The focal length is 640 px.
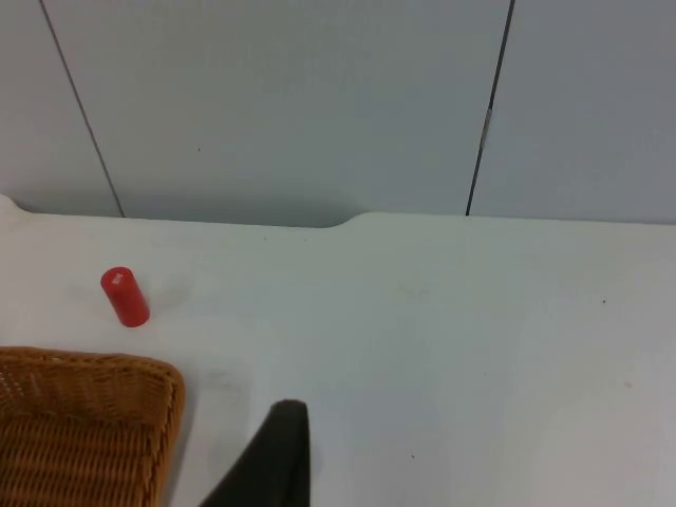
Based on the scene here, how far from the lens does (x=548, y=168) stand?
2.132 ft

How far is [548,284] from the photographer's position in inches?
25.44

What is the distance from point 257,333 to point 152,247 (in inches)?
6.43

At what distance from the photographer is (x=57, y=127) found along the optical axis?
2.150ft

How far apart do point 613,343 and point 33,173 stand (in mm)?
622

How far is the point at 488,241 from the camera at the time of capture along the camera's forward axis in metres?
0.685

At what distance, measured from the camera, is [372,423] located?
54.8cm

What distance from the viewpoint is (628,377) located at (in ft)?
1.890

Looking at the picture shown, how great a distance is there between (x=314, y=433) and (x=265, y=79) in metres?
0.319

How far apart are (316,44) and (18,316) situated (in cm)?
38.1

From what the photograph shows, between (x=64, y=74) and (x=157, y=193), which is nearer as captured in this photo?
(x=64, y=74)

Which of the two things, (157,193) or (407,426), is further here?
(157,193)

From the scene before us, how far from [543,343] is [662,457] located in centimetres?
13.3

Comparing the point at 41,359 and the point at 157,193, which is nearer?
the point at 41,359

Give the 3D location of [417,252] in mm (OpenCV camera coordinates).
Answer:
(85, -20, 675)

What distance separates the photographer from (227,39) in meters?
0.561

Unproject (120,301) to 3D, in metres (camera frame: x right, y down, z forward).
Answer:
(-0.194, 0.027, 0.583)

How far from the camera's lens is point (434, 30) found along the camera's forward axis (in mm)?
539

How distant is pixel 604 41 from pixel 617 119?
0.286ft

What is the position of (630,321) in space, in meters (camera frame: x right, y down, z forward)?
(0.278, 0.047, 0.616)

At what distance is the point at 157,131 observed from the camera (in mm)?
650
